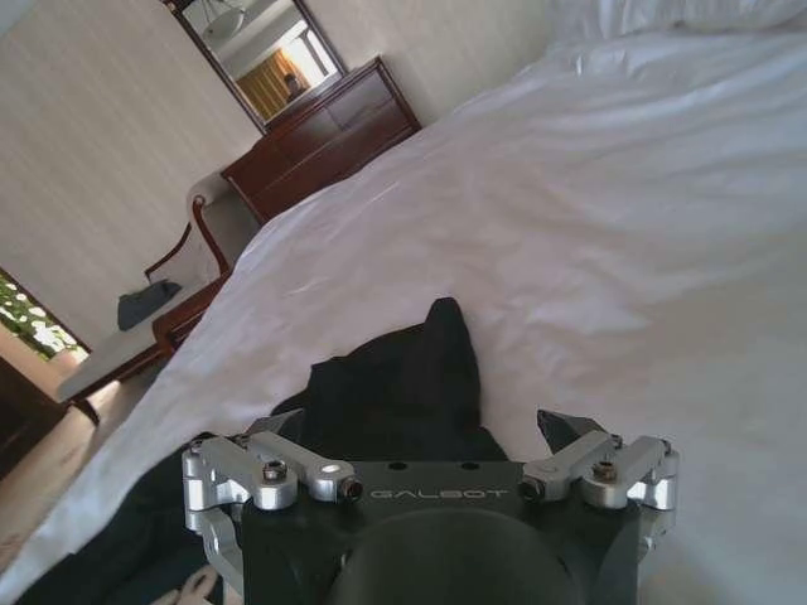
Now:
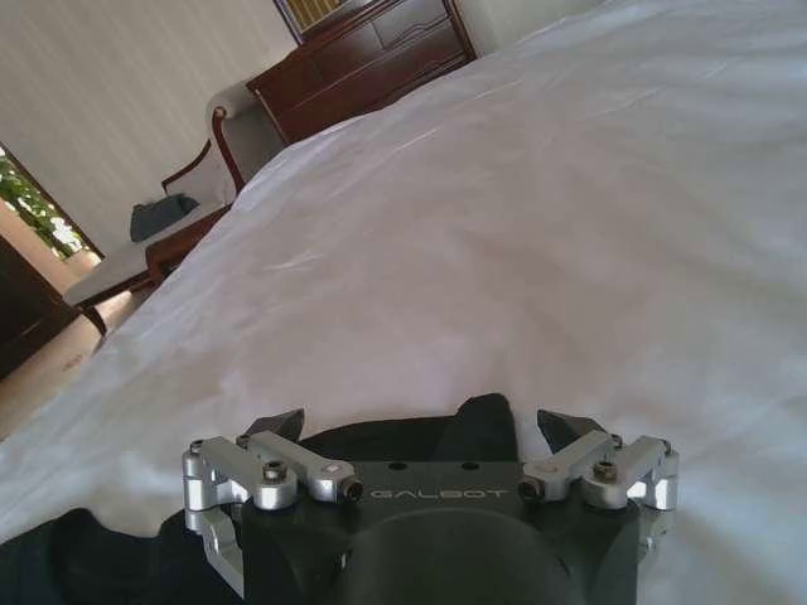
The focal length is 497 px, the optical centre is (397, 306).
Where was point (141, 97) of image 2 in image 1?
[121, 197]
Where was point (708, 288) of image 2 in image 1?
[555, 231]
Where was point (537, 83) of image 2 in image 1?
[466, 142]
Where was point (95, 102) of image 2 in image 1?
[76, 206]
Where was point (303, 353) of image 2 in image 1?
[334, 325]
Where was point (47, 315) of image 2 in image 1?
[34, 417]
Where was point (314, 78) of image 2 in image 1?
[281, 161]
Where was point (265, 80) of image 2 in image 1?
[237, 168]
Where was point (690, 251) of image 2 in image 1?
[549, 217]
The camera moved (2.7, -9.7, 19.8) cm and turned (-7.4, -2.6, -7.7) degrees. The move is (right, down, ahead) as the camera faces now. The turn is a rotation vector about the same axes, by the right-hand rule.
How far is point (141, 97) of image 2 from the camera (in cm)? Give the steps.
Match in image 1: (121, 197)
Lens distortion: small
With the camera's turn undone = (121, 197) rotated by (7.4, 2.6, 7.7) degrees = (160, 95)
Shift in x = 160 - 141 = 19 px
Pixels from centre = 160 - 397 = -237 px
Depth = (focal length · move right - pixels from centre · move ahead) / shift = (497 · 2.7 - (-237) · 19.8) / 19 = (1341.9 - (-4692.6)) / 19 = 6034.5 / 19 = 317.6 cm
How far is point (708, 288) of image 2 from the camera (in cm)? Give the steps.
Match in image 1: (555, 231)
Lens distortion: small
With the camera's turn undone = (555, 231) rotated by (7.4, 2.6, 7.7) degrees = (598, 187)
Shift in x = 598 - 708 = -110 px
Pixels from centre = 598 - 397 = 201 px
Depth = (focal length · move right - pixels from centre · move ahead) / shift = (497 · 2.7 - 201 · 19.8) / (-110) = (1341.9 - 3979.8) / (-110) = -2637.9 / (-110) = 24.0 cm
